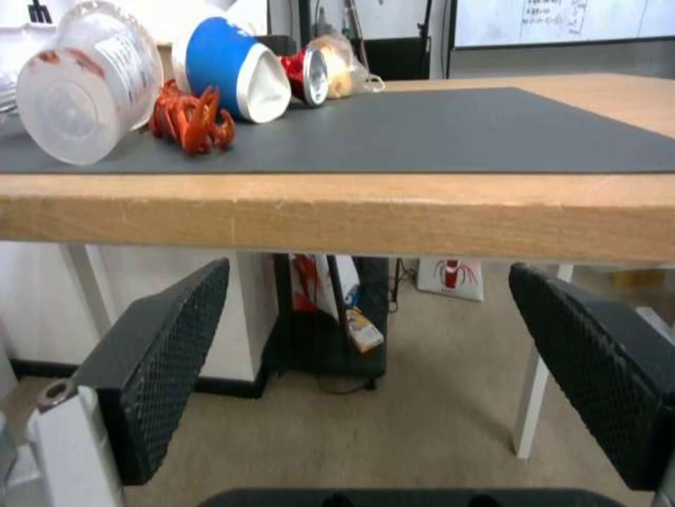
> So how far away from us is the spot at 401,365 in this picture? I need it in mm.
About 1192 mm.
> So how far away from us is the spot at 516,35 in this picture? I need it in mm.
About 2203 mm.
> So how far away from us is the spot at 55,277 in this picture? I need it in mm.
About 1068 mm.
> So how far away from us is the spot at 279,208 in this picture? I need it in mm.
About 155 mm.
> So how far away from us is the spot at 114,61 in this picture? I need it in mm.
About 243 mm.
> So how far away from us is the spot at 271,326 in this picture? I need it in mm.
About 1230 mm.
